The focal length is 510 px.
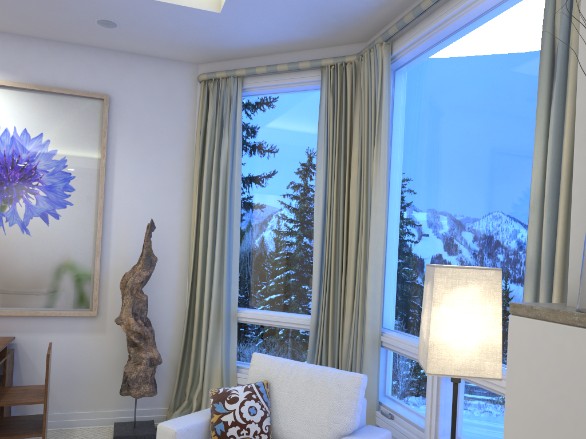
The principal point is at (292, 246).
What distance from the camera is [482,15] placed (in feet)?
7.06

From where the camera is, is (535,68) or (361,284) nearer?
(535,68)

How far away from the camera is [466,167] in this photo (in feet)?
7.22

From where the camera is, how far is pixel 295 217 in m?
3.28

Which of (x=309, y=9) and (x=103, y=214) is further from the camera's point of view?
(x=103, y=214)

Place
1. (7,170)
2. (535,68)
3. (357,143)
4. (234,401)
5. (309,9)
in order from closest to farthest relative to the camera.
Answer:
(535,68)
(234,401)
(309,9)
(357,143)
(7,170)

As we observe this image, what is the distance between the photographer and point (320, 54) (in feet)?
10.4

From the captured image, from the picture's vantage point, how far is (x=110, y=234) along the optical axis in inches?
133

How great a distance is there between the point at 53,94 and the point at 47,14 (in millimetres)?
530

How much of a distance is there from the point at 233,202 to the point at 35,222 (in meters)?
1.26

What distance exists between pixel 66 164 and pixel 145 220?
0.60m

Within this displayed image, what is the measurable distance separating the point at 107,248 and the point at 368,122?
1.88m

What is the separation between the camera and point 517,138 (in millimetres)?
1924

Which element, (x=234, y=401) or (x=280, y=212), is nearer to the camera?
(x=234, y=401)

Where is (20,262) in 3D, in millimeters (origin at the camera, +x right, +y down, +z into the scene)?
(-1716, 97, 3196)

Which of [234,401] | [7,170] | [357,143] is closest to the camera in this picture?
[234,401]

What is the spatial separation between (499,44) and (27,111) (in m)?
2.77

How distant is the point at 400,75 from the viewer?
2.78 metres

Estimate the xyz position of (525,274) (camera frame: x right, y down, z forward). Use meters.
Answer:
(0.74, 0.09, 1.62)

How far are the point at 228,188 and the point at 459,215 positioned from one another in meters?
1.60

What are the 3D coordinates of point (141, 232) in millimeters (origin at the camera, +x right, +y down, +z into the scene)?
(-1026, -93, 3435)

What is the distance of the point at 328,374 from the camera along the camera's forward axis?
2248 millimetres

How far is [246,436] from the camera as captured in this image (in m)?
2.22
